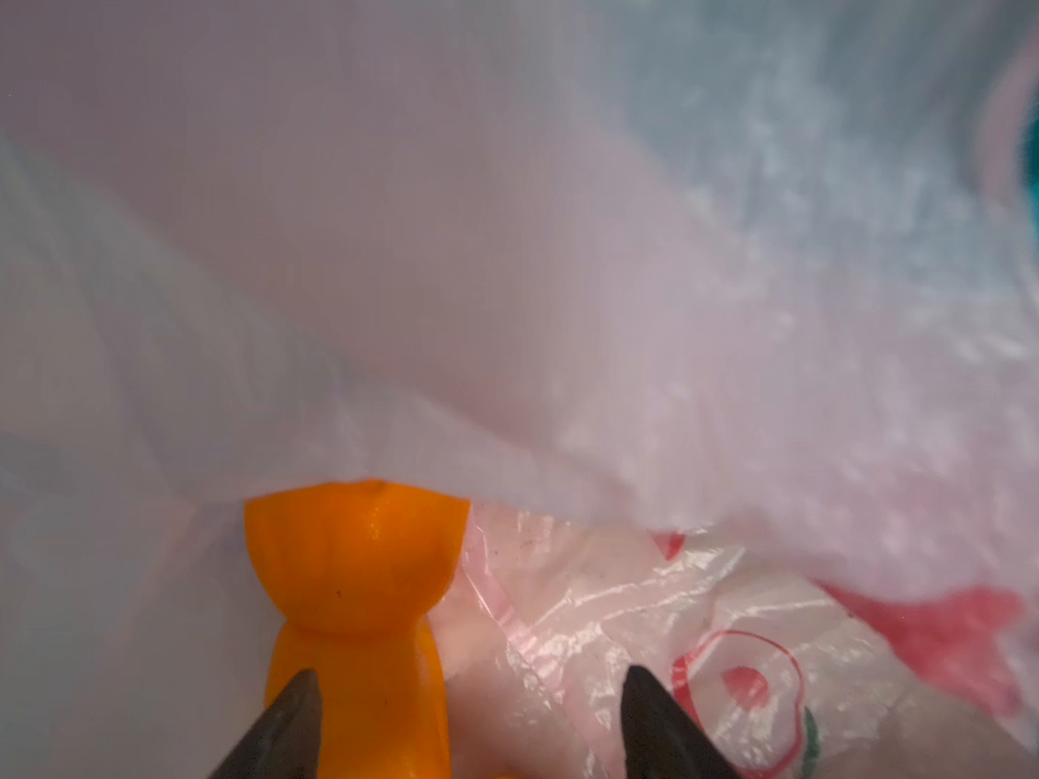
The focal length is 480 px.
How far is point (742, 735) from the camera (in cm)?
17.1
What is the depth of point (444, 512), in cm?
14.6
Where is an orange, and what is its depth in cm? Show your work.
Pixel: (353, 550)
Edge pixels: (251, 557), (457, 557)
Size in the image = 457 - 251 = 206 px
True size ≈ 6.2 cm
Depth = focal length × true size / size in the image = 480 × 6.2 / 206 = 14.4 cm
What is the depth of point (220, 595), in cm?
21.8
